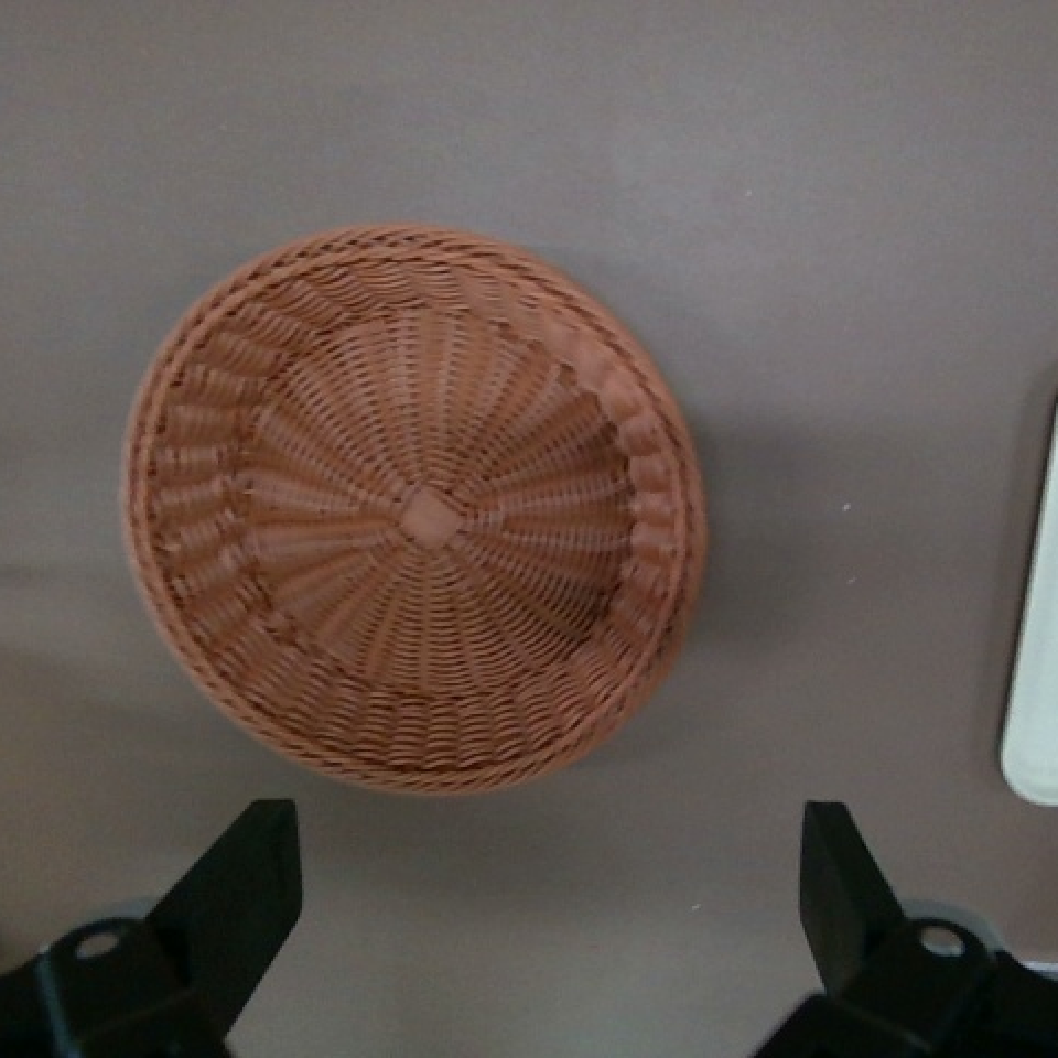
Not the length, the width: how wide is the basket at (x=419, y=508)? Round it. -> approx. 29 cm
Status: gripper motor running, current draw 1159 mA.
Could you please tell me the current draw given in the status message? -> The status message gives a current draw of 1159 mA.
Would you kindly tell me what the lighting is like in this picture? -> The lighting is soft and rather dim, with faint, blurry shadows on the surface.
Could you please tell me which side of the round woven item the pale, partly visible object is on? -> The pale object is to the right of the round woven item, at the edge of the photo.
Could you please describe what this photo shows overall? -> The photo looks down on a round, reddish-brown woven basket that appears empty, resting on a plain grey-brown surface. Two black gripper fingers reach in from the bottom corners. Part of a pale object with a rounded corner is visible at the right edge.
